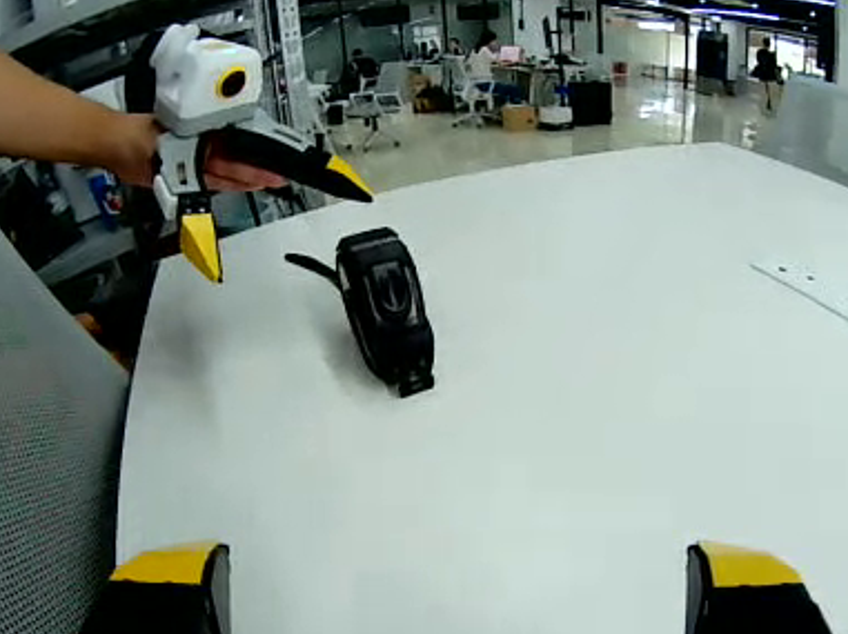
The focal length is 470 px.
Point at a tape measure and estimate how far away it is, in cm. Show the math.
Position in the image: (388, 303)
Edge pixels: (339, 241), (433, 368)
Apparent span = √((433 − 339)² + (368 − 241)²) = 158 px
Real span ≈ 10.2 cm
Depth = focal length × real span / apparent span = 470 × 10.2 / 158 = 30.3 cm
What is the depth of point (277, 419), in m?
0.286
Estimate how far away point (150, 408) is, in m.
0.302
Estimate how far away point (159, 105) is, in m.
0.277
